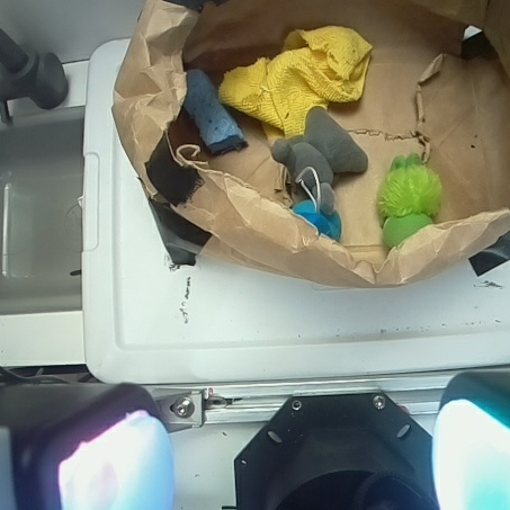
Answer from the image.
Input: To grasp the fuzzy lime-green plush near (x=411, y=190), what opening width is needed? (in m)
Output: 0.040 m
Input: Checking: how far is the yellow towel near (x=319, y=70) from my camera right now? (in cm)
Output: 26.5 cm
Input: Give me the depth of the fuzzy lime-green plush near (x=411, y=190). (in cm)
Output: 24.7 cm
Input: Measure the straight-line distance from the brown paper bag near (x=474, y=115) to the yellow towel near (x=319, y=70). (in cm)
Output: 12.9 cm
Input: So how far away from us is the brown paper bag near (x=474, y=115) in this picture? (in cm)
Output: 28.5 cm
